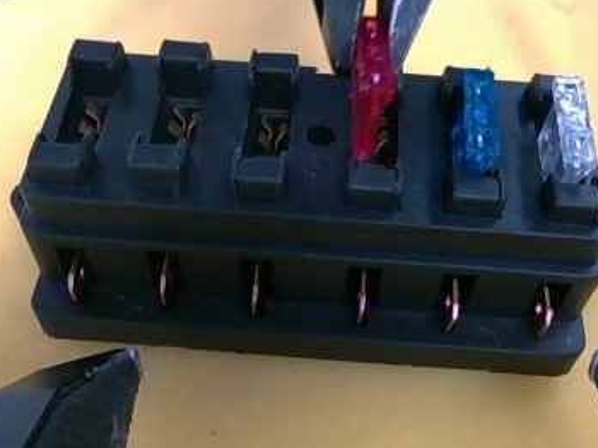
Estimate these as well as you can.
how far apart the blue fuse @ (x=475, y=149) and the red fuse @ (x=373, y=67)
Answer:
2.0cm
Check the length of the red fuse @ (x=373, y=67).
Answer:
2.0cm
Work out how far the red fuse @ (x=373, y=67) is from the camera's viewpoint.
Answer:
10.0cm
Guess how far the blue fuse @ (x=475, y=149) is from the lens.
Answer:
10.2cm
